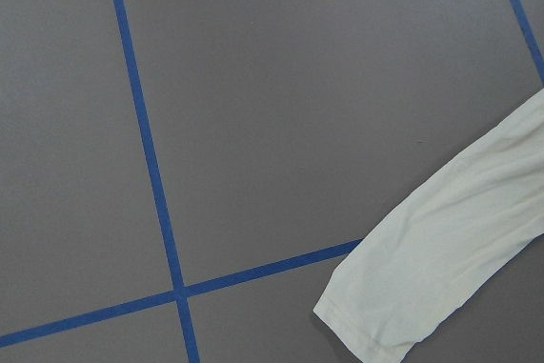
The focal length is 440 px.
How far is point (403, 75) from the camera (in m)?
0.446
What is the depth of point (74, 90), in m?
0.446
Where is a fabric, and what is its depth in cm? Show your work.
Pixel: (504, 191)
Edge pixels: (441, 168), (515, 254)
Size in the image = sqrt((515 - 441)^2 + (254 - 168)^2) = 113 px
True size ≈ 10.3 cm
Distance = focal length * true size / size in the image = 440 * 10.3 / 113 = 40.1 cm
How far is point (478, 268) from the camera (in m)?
0.407
